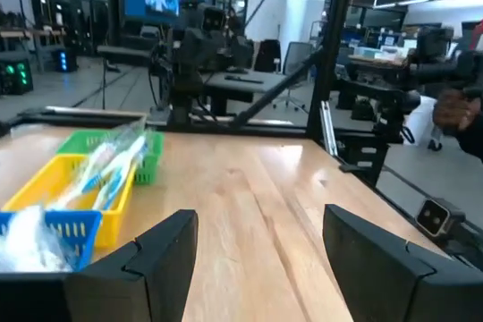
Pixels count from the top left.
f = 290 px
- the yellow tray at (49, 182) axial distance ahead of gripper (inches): 9.8
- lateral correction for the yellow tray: left
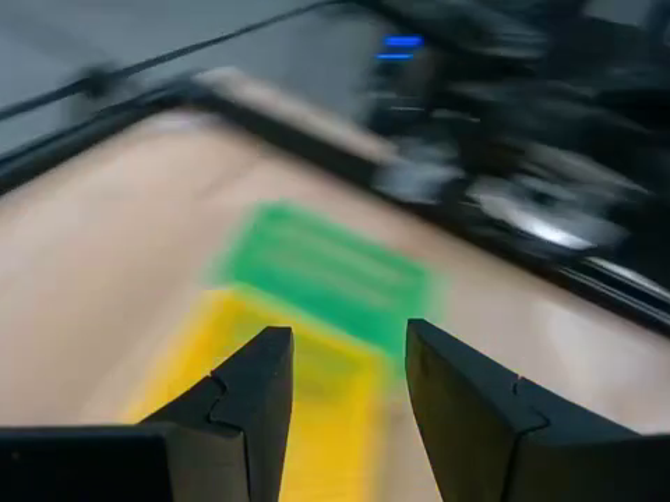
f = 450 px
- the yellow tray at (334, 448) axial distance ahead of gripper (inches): 4.7
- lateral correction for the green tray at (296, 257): left
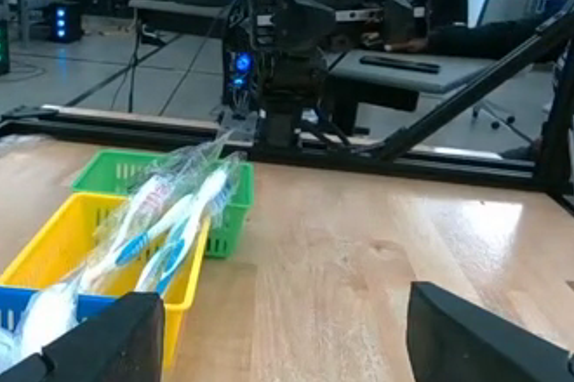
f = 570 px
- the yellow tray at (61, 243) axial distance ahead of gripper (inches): 11.2
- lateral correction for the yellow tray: left
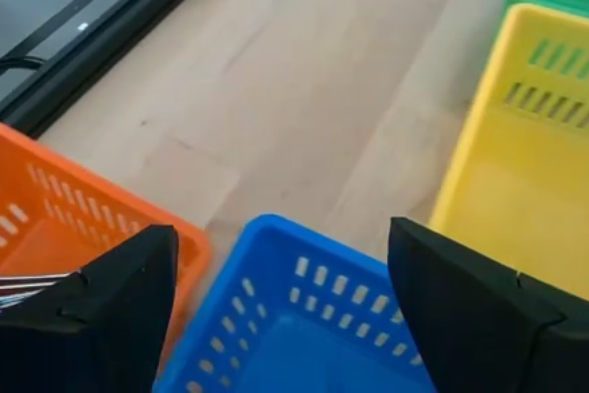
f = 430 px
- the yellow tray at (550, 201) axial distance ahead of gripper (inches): 3.4
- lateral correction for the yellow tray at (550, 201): right
